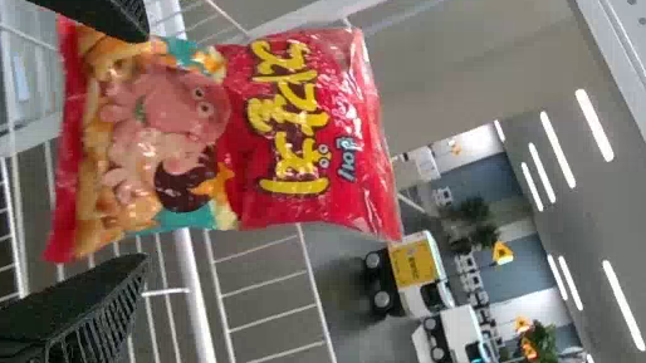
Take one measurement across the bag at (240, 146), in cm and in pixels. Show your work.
True size ~ 22.0 cm
Endpoints: (61, 140), (387, 151)
Size in the image = sqrt((387 - 61)**2 + (151 - 140)**2) = 326 px
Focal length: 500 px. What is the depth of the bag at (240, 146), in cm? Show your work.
Distance = focal length * true size / size in the image = 500 * 22.0 / 326 = 33.7 cm
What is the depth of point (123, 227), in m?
0.288
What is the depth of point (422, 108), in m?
1.674
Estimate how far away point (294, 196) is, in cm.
31.4
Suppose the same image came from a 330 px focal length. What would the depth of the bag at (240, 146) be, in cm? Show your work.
Distance = focal length * true size / size in the image = 330 * 22.0 / 326 = 22.3 cm
